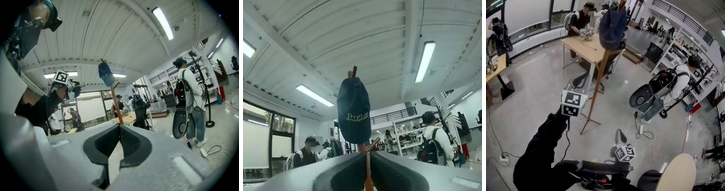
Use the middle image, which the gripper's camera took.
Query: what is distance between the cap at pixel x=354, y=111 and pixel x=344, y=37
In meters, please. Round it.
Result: Close to 1.49 meters.
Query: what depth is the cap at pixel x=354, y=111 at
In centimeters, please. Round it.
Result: The camera is 29 centimeters from the cap at pixel x=354, y=111.
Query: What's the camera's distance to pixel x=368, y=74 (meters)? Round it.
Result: Around 2.24 meters.
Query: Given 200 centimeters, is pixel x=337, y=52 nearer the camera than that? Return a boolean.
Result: true
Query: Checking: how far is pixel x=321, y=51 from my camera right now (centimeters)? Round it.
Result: Pixel x=321, y=51 sits about 152 centimeters away.
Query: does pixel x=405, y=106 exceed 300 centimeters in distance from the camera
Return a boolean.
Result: true
